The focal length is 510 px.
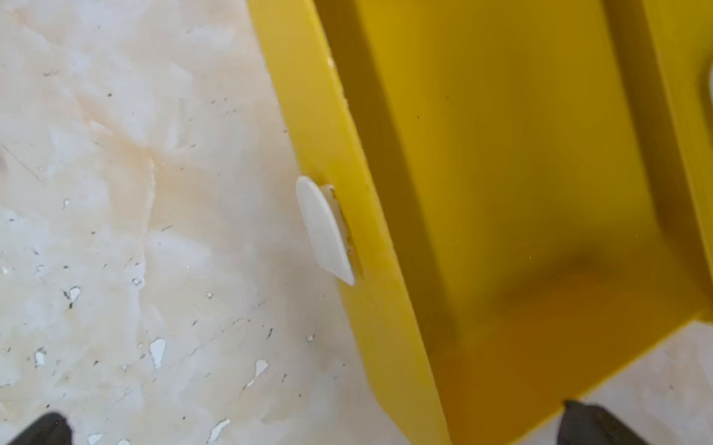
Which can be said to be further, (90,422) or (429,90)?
(429,90)

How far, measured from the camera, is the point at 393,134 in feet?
0.775

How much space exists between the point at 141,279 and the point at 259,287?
0.160 ft

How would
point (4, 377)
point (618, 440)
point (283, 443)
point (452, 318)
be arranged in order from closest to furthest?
1. point (618, 440)
2. point (4, 377)
3. point (283, 443)
4. point (452, 318)

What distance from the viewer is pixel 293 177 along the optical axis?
0.222 metres

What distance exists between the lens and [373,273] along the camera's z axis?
18.4 cm

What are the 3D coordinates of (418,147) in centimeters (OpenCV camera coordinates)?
(2.9, -3.5, 24.2)

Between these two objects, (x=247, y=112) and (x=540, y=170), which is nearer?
(x=247, y=112)

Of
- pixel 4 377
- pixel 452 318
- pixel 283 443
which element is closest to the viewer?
pixel 4 377

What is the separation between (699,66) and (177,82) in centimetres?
19.3

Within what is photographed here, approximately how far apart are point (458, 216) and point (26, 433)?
0.662ft

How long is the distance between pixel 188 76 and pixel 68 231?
0.072 meters

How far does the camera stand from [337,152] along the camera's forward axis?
171 millimetres

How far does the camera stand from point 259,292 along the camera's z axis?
22.2cm

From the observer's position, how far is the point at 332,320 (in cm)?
23.8

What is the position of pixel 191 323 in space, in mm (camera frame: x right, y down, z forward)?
(-69, 37, 213)

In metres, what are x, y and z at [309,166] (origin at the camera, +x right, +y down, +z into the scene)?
(-0.020, -0.023, 0.208)

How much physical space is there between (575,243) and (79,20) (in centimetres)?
25.8

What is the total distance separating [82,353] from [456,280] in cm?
16.7

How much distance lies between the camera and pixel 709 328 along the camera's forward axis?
13.40 inches

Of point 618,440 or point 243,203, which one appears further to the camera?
point 243,203

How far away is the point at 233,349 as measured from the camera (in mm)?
221

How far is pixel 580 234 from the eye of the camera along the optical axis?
0.285 m
